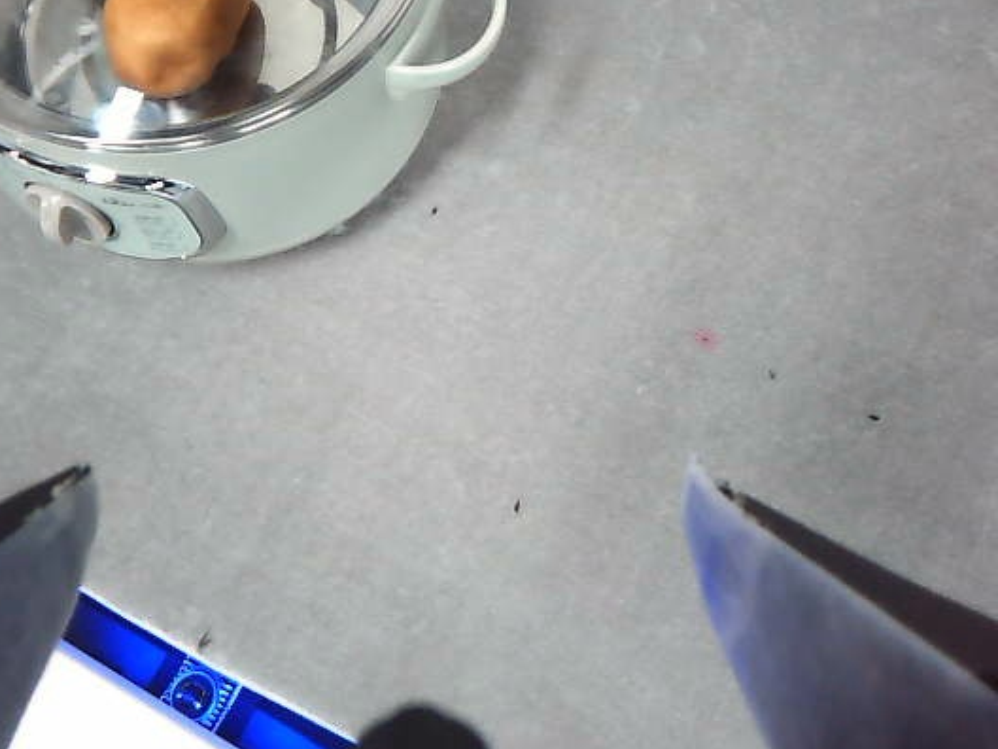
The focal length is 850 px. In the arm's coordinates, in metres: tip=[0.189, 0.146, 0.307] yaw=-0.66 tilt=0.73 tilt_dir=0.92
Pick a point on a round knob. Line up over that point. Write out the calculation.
Round knob: at (67, 218)
Where the gripper would land: (407, 592)
Gap right in the image ≈ -0.151 m
Gap up in the image ≈ 0.151 m
Image right, in the arm's axes = (cos(yaw), sin(yaw)) = (cos(-0.66), sin(-0.66)) = (0.790, -0.613)
Image up, in the arm's axes = (-sin(yaw), cos(yaw)) = (0.613, 0.790)
Move = gap right × image right + gap up × image up = -0.151 × (0.790, -0.613) + 0.151 × (0.613, 0.790) = (-0.027, 0.212) m
New position = tip + move = (0.189, 0.146) + (-0.027, 0.212) = (0.162, 0.358) m
Distance to move = √((-0.027)² + 0.212²) = 0.214 m
Already lined up (within 0.02 m)? 0.214 ≥ 0.02, so no
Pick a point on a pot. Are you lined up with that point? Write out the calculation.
Pot: at (244, 167)
Where the gripper would land: (407, 592)
Gap right in the image ≈ -0.070 m
Gap up in the image ≈ 0.163 m
Image right, in the arm's axes = (cos(yaw), sin(yaw)) = (cos(-0.66), sin(-0.66)) = (0.790, -0.613)
Image up, in the arm's axes = (-sin(yaw), cos(yaw)) = (0.613, 0.790)
Move = gap right × image right + gap up × image up = -0.070 × (0.790, -0.613) + 0.163 × (0.613, 0.790) = (0.045, 0.172) m
New position = tip + move = (0.189, 0.146) + (0.045, 0.172) = (0.234, 0.318) m
Distance to move = √(0.045² + 0.172²) = 0.178 m
Lined up (within 0.02 m)? 0.178 ≥ 0.02, so no
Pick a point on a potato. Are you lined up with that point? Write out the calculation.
Potato: at (176, 6)
Where the gripper would land: (407, 592)
Gap right in the image ≈ -0.106 m
Gap up in the image ≈ 0.246 m
Image right, in the arm's axes = (cos(yaw), sin(yaw)) = (cos(-0.66), sin(-0.66)) = (0.790, -0.613)
Image up, in the arm's axes = (-sin(yaw), cos(yaw)) = (0.613, 0.790)
Move = gap right × image right + gap up × image up = -0.106 × (0.790, -0.613) + 0.246 × (0.613, 0.790) = (0.067, 0.259) m
New position = tip + move = (0.189, 0.146) + (0.067, 0.259) = (0.256, 0.405) m
Distance to move = √(0.067² + 0.259²) = 0.268 m
Lined up (within 0.02 m)? 0.268 ≥ 0.02, so no
